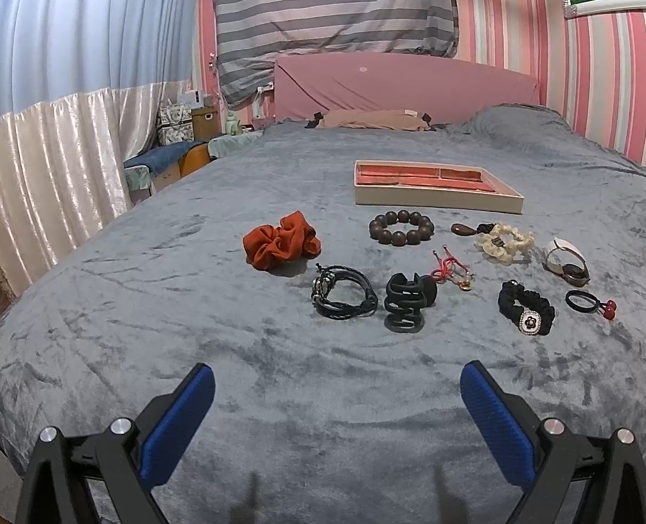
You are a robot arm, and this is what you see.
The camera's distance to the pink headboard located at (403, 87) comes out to 1778 mm.
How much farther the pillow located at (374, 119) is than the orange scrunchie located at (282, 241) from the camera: 1407 mm.
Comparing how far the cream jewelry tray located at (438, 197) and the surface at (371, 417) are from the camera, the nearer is the surface at (371, 417).
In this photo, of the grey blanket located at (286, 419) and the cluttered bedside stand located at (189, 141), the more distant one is the cluttered bedside stand.
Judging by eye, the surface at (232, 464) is 150 mm from the camera.
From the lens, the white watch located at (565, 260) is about 339 mm away.
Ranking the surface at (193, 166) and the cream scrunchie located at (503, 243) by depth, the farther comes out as the surface at (193, 166).
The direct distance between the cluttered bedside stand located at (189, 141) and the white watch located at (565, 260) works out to 2250 mm.
